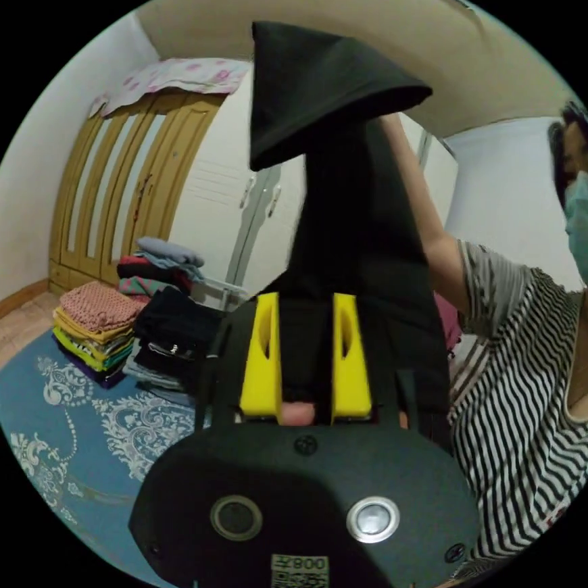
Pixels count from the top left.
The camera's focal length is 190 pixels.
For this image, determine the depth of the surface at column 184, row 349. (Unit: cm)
80.2 cm.
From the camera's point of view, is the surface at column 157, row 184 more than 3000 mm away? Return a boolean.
False
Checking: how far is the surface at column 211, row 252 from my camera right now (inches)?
67.0 in.
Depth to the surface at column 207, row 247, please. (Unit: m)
1.687 m.
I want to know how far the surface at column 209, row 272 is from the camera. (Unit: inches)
68.8 in.
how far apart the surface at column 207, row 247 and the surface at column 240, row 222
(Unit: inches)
15.1 in.
